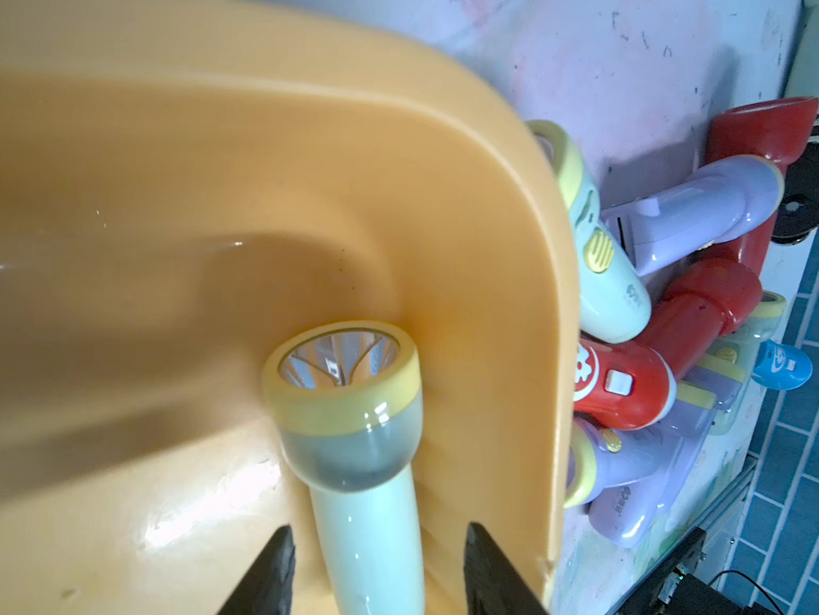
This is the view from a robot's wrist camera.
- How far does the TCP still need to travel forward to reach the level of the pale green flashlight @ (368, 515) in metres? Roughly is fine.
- 0.01 metres
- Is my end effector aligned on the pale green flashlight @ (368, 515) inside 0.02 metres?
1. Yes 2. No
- 1
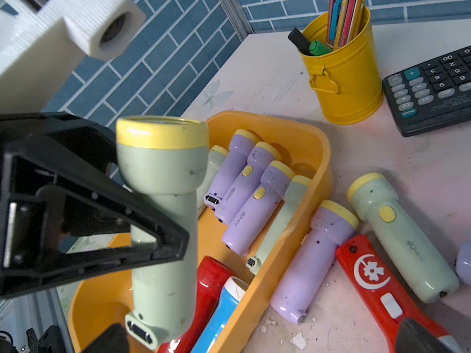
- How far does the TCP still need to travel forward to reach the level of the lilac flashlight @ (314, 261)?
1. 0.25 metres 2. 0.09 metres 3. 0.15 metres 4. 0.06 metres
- 3
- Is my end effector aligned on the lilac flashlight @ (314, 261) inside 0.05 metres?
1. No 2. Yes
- 1
